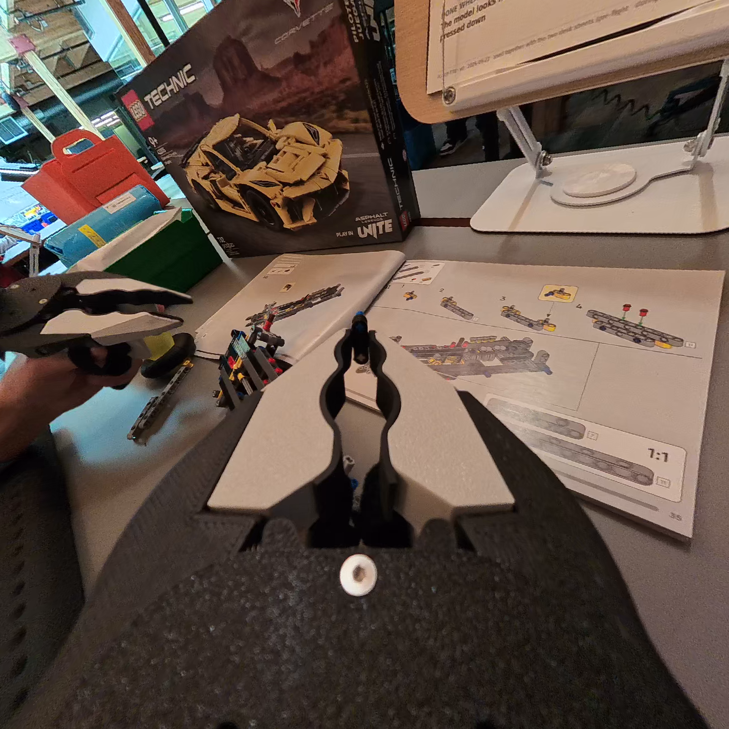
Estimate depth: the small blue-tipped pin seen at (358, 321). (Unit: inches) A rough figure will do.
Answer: 6 inches
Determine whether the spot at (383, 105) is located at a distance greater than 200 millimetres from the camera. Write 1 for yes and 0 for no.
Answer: 1
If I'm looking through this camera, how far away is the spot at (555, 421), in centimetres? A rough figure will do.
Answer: 19 centimetres
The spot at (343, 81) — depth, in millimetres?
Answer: 298 millimetres
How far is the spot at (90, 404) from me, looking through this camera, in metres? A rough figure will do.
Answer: 0.43 metres
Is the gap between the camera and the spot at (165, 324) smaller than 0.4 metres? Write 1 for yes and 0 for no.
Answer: 1
